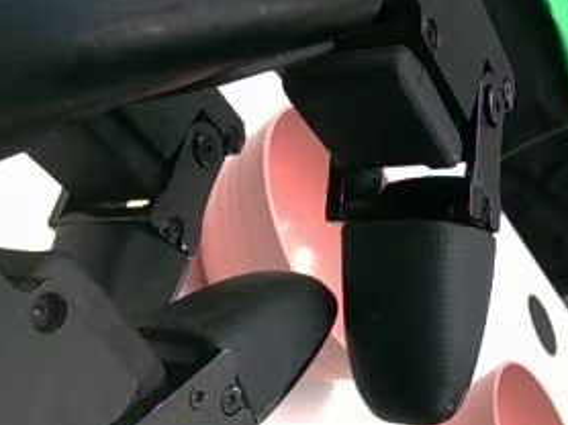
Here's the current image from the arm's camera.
Question: Tell me the distance between the pink bowl at (268, 197) and pixel (139, 385). (in inches)
Answer: approximately 7.6 in

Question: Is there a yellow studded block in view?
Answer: no

Question: What distance is there between pixel (566, 70) and pixel (1, 207) in inches?
Answer: approximately 33.8 in

